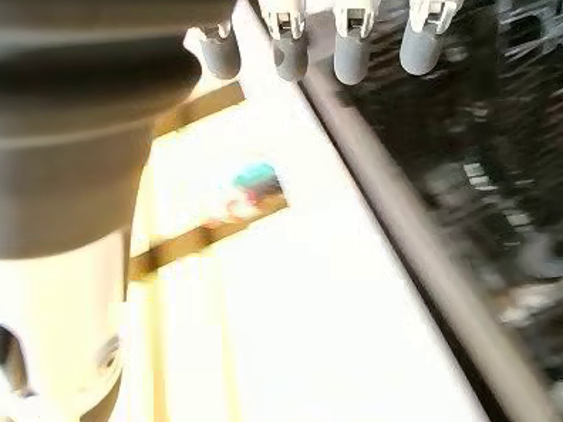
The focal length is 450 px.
1. Tell which is farther away: the spot at pixel (26, 240) or the spot at pixel (208, 33). Answer in JSON.
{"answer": "spot at pixel (208, 33)"}
2. Depth of the spot at pixel (14, 385) from the viewer, in cm? Answer in JSON.
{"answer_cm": 8.5}
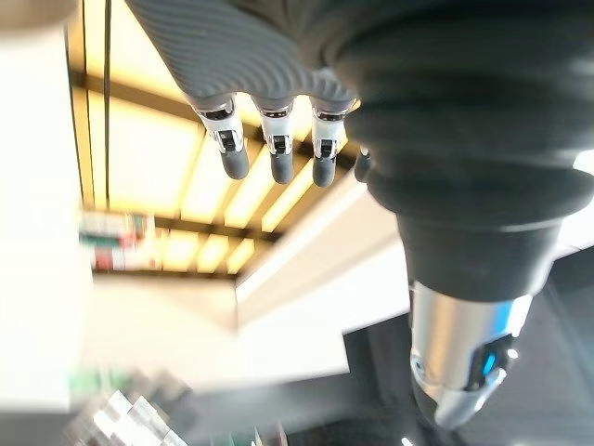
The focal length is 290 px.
3. Tell which is farther away: the spot at pixel (234, 150) or the spot at pixel (180, 59). Answer in JSON.
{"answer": "spot at pixel (234, 150)"}
4. Depth of the spot at pixel (449, 414) from the viewer, in cm? Answer in JSON.
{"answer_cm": 9.4}
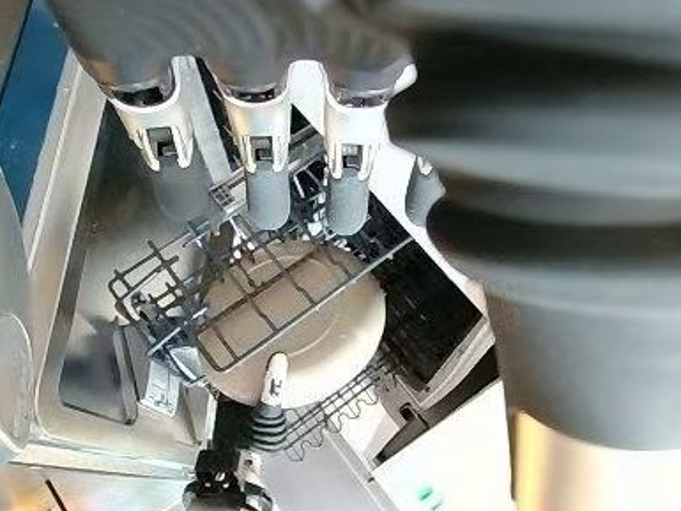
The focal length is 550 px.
5. Depth of the spot at pixel (30, 345) from the viewer, in cm? Answer in JSON.
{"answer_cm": 23.3}
